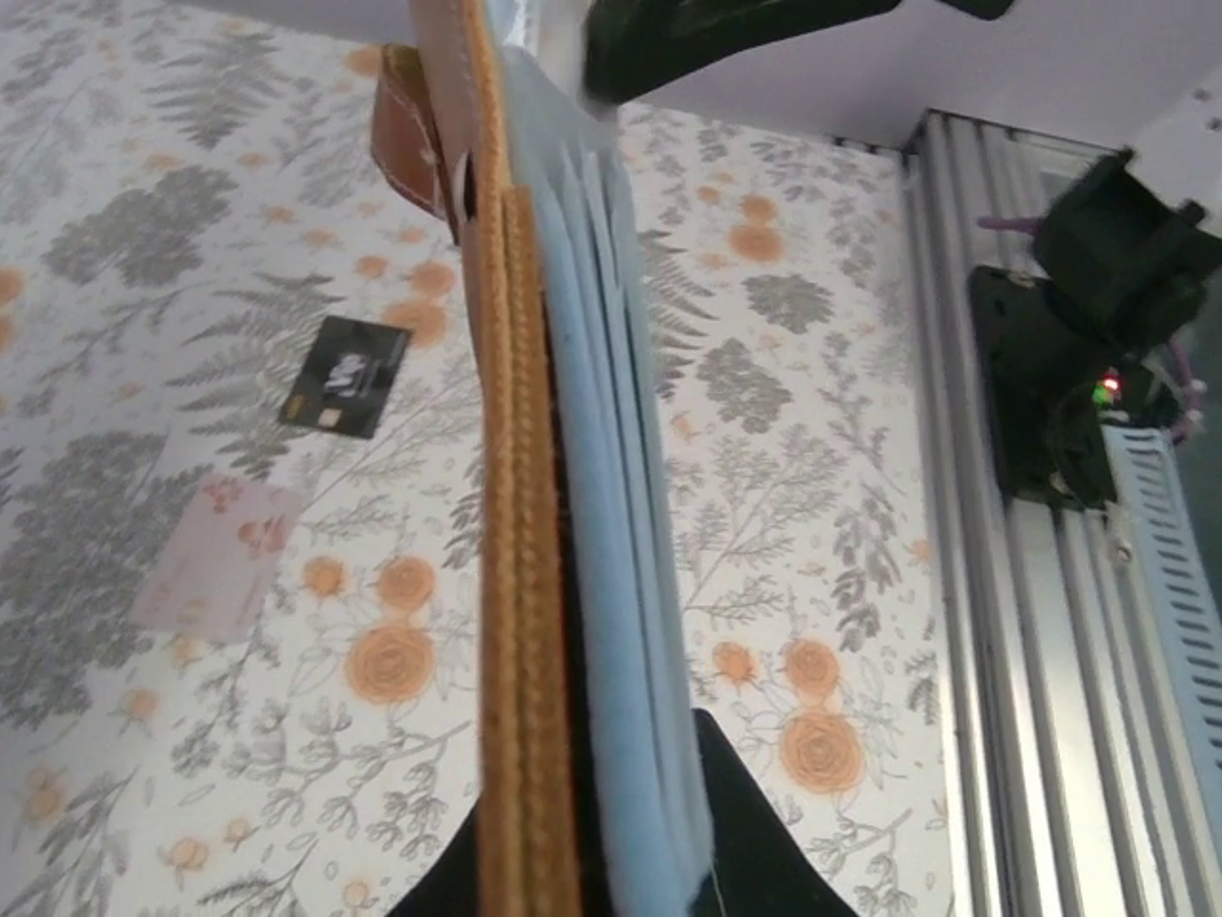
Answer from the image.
**Suppose the black card at pixel column 346, row 379 gets flicked horizontally so it crosses the whole picture before leaving. Does it go right or left?**
right

**Dragging the black card at pixel column 346, row 379 to the left in the image: away from the centre or toward the centre?**
away from the centre

